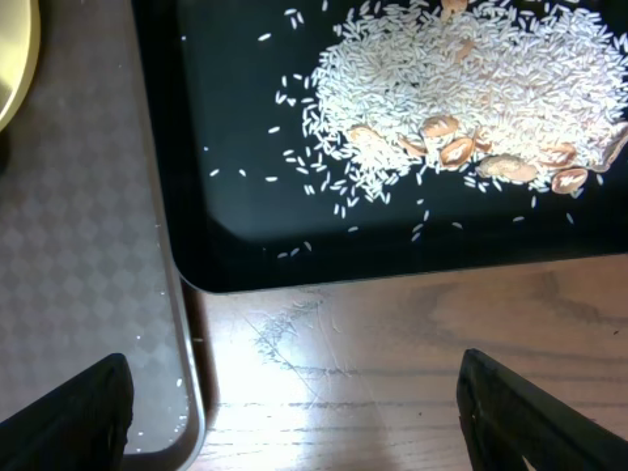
**Question:** How far to the side of the end effector does the black tray at (240, 217) lie in centimetres?
**Answer:** left 2.9 centimeters

**Question:** how far do I still have to push forward to be even with the black tray at (240, 217)
I need it in centimetres.
**Answer:** ~16.6 centimeters

